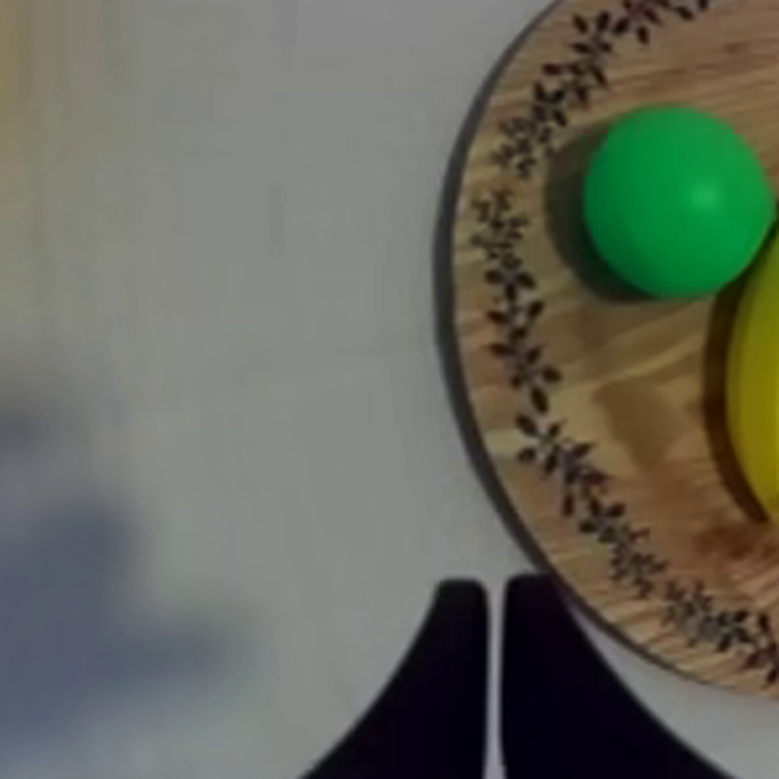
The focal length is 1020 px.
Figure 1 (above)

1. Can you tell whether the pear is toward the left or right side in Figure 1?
right
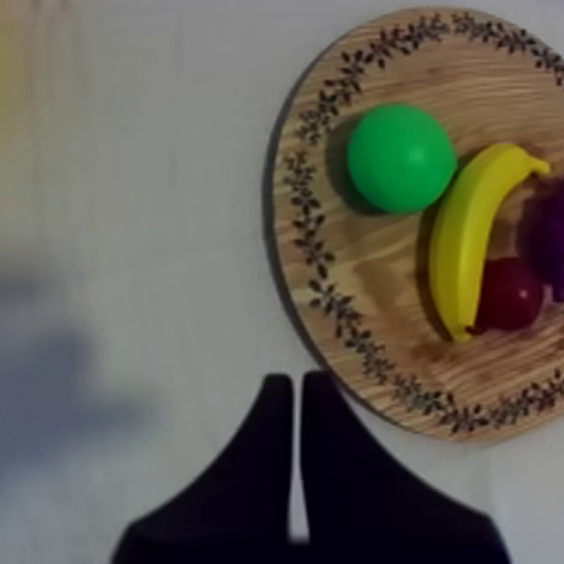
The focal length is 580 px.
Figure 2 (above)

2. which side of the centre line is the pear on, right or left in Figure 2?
right
